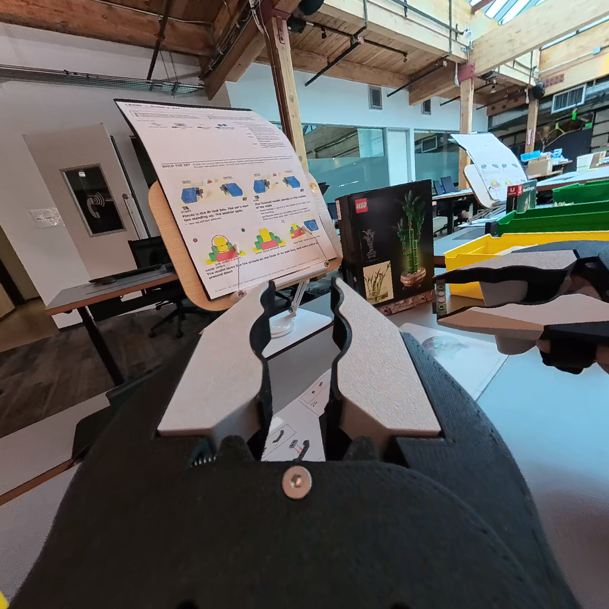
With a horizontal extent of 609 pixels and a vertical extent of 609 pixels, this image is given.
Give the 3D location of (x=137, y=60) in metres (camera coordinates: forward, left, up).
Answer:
(3.437, 2.242, 3.287)

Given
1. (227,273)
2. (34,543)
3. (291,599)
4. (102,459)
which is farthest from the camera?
(227,273)

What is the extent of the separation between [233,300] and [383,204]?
13.40 inches

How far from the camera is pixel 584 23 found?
12.765 feet

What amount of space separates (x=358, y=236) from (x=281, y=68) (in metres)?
3.378

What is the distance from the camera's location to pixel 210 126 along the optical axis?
48.5cm

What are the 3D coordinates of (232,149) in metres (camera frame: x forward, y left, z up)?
(0.482, 0.136, 0.292)

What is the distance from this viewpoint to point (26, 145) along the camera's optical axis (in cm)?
298.7

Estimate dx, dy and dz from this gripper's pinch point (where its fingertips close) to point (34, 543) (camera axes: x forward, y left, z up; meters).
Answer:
(0.093, 0.259, -0.244)

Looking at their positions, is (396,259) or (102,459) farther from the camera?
(396,259)

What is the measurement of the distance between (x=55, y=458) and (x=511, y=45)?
753.6 centimetres

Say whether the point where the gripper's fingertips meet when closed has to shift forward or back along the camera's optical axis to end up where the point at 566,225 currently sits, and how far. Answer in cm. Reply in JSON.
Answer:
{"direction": "forward", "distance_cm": 47.9}

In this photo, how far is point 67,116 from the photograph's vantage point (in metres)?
3.135

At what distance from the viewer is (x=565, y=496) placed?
8.05 inches

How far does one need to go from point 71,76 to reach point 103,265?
2186mm

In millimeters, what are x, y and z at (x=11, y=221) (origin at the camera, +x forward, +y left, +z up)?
(3042, 3487, 991)

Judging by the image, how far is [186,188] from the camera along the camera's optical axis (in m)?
0.423

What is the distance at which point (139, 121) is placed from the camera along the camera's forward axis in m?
0.435

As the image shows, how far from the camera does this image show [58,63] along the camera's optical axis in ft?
9.924

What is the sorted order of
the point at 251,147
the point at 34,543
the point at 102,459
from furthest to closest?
the point at 251,147 → the point at 34,543 → the point at 102,459

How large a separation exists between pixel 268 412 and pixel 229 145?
21.30 inches

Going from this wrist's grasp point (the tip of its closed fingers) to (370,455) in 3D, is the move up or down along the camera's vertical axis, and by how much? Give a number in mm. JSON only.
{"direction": "down", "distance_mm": 48}

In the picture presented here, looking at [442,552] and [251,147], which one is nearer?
[442,552]

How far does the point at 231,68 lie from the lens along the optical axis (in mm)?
3429

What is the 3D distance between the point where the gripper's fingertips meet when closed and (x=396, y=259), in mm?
441

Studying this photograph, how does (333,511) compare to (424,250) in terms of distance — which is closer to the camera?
(333,511)

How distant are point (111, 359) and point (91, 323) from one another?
26.2 centimetres
